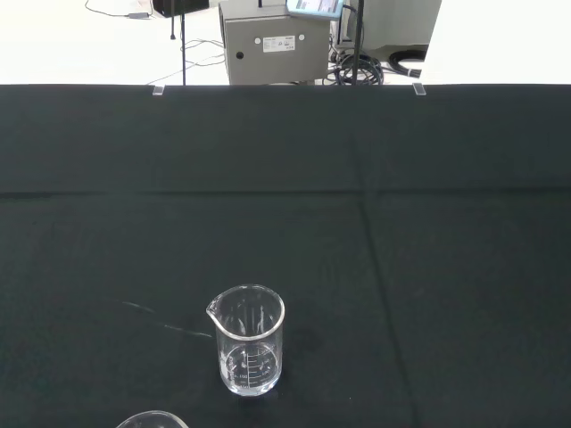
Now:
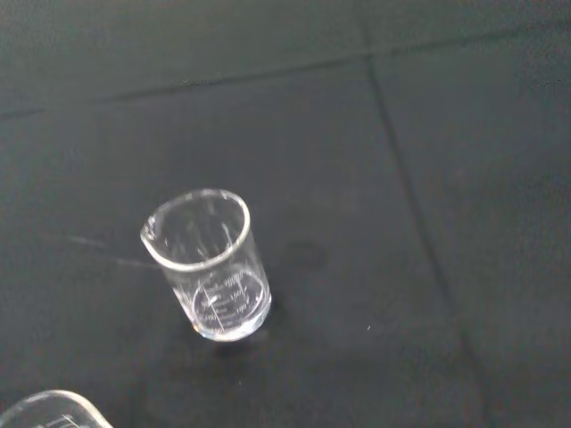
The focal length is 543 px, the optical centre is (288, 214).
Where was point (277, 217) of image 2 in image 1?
[287, 307]
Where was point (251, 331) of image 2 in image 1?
[264, 391]
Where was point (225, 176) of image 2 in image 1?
[248, 269]
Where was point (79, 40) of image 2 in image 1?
[131, 139]
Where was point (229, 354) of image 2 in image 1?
[250, 406]
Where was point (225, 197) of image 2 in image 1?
[269, 292]
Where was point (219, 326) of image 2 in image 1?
[247, 384]
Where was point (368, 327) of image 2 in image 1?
[351, 398]
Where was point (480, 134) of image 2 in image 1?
[437, 266]
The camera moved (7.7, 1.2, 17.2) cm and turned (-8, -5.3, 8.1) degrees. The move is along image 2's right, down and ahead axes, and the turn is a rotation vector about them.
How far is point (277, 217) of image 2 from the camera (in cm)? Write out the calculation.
Match in image 1: (287, 307)
Lens distortion: small
Corrected for the turn = (287, 307) rotated by (8, 5.3, -8.1) degrees = (345, 226)
Parallax in x = 345 - 277 = 68 px
Pixels from centre = 345 - 288 = 57 px
Depth = (focal length × move right - pixels from centre × move ahead) / parallax = (543 × 7.7 - 57 × 17.2) / 68 = (4181.1 - 980.4) / 68 = 3200.7 / 68 = 47.1 cm
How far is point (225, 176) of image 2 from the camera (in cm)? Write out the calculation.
Match in image 1: (248, 269)
Lens distortion: small
Corrected for the turn = (248, 269) rotated by (8, 5.3, -8.1) degrees = (301, 195)
Parallax in x = 301 - 225 = 76 px
Pixels from centre = 301 - 288 = 13 px
Depth = (focal length × move right - pixels from centre × move ahead) / parallax = (543 × 7.7 - 13 × 17.2) / 76 = (4181.1 - 223.6) / 76 = 3957.5 / 76 = 52.1 cm
